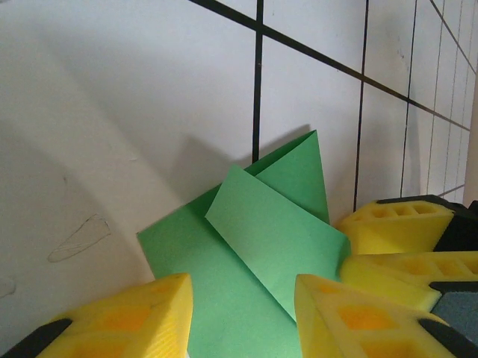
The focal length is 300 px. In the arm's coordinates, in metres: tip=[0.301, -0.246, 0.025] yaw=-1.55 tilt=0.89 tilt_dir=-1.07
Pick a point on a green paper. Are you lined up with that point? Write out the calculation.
Green paper: pixel (281, 242)
Going straight down, the gripper lands at: (210, 275)
Error right in the picture ≈ 0.030 m
Error up in the picture ≈ 0.007 m
Picture right, in the arm's axes = (cos(yaw), sin(yaw)) = (cos(-1.55), sin(-1.55)) = (0.021, -1.000)
Picture up, in the arm's axes = (-sin(yaw), cos(yaw)) = (1.000, 0.021)
Move = error right × picture right + error up × picture up = 0.030 × (0.021, -1.000) + 0.007 × (1.000, 0.021) = (0.008, -0.030) m
Target = tip + move = (0.301, -0.246) + (0.008, -0.030) = (0.309, -0.276) m
Distance to move = √(0.008² + (-0.030)²) = 0.031 m
Lined up (within 0.02 m)? 0.031 ≥ 0.02, so no
